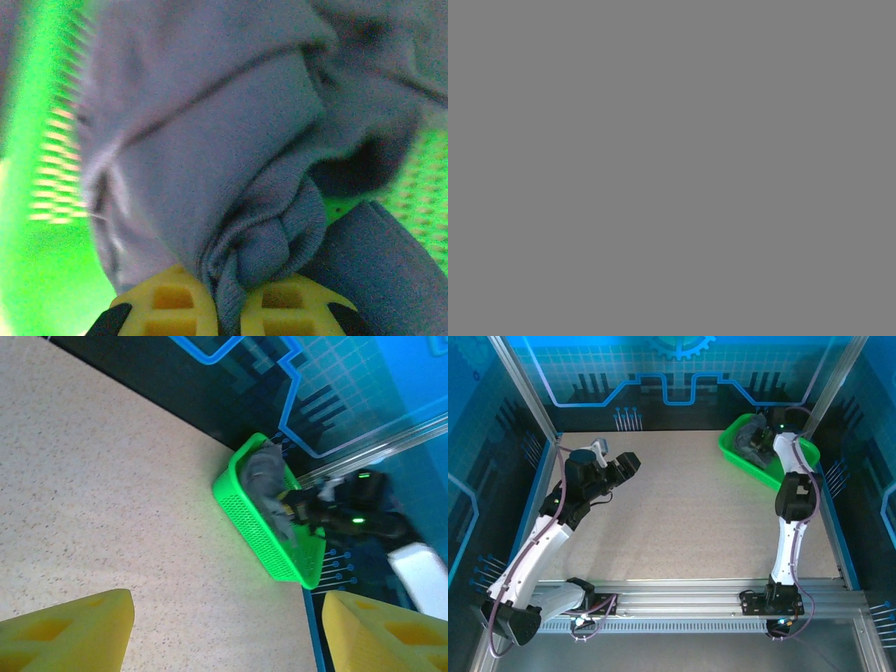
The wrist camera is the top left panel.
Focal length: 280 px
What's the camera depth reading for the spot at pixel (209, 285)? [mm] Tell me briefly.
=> Approximately 70 millimeters.
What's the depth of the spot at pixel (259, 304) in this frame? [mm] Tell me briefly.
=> 63 millimeters or so.
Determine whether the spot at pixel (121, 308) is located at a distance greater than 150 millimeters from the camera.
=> No
